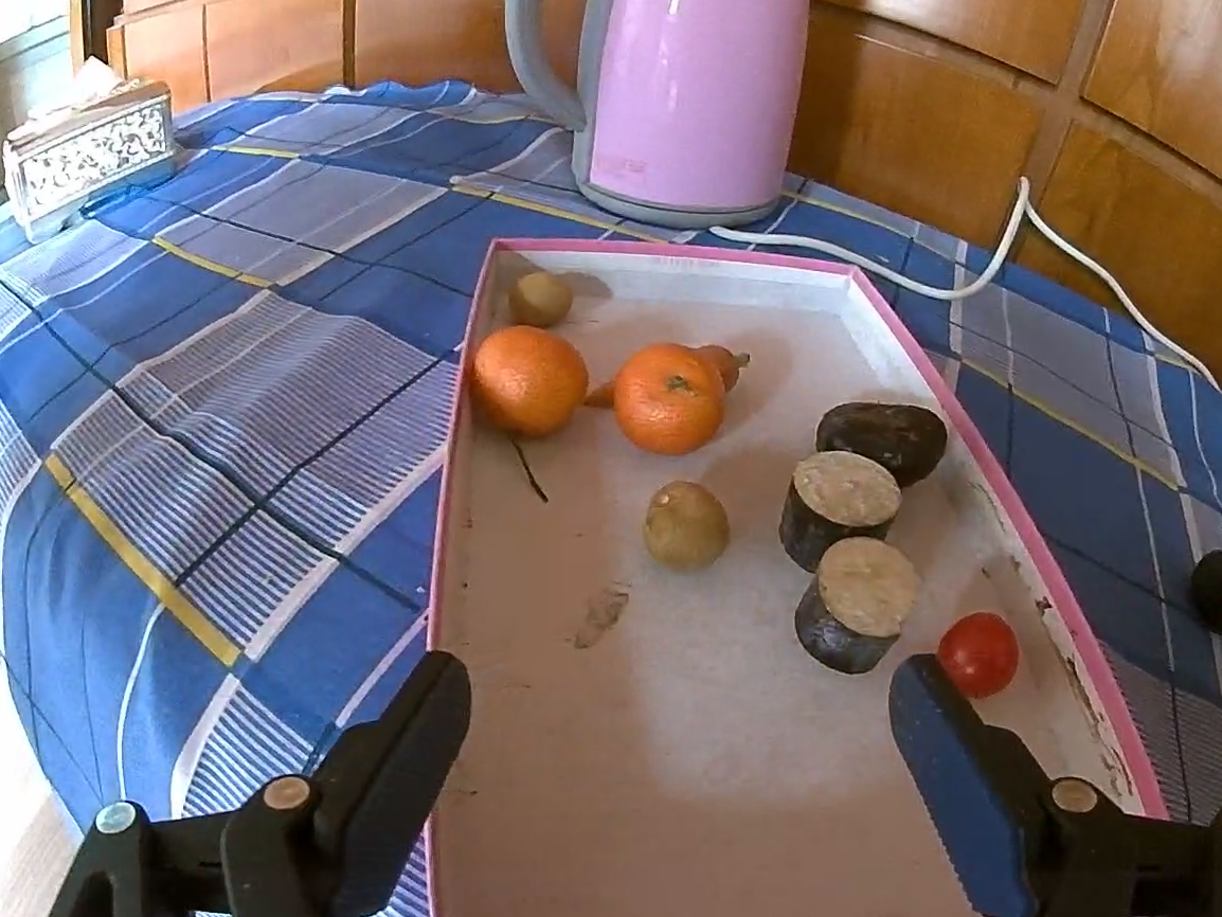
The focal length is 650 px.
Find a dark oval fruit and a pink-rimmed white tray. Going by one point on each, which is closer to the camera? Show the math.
Dark oval fruit: pixel (903, 438), depth ~ 21.7 cm
Pink-rimmed white tray: pixel (680, 826), depth ~ 14.4 cm
Depths: 14.4 < 21.7
Closer to the camera: pink-rimmed white tray
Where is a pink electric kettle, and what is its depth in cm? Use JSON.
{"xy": [680, 113], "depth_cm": 33.5}
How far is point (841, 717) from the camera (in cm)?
17.1
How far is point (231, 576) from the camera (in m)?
0.168
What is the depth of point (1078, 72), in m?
0.362
